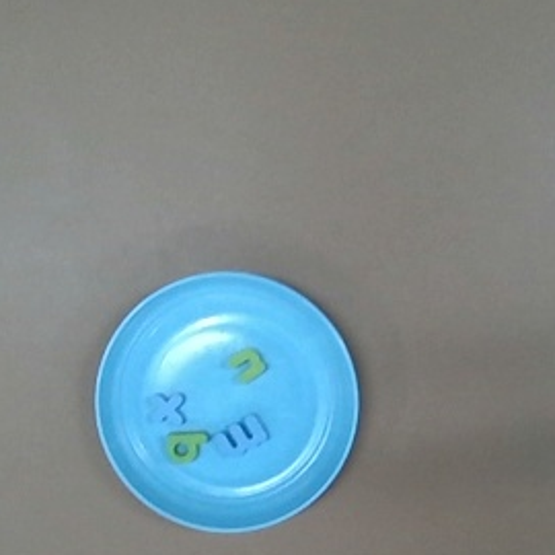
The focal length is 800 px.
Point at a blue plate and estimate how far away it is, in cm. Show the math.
Pixel: (227, 383)
Endpoints: (97, 401), (358, 401)
Apparent span = 358 - 97 = 261 px
True span ≈ 19.9 cm
Depth = focal length * true span / apparent span = 800 * 19.9 / 261 = 61.0 cm
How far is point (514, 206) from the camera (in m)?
0.614
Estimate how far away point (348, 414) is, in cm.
61.1
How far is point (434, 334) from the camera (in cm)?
62.6
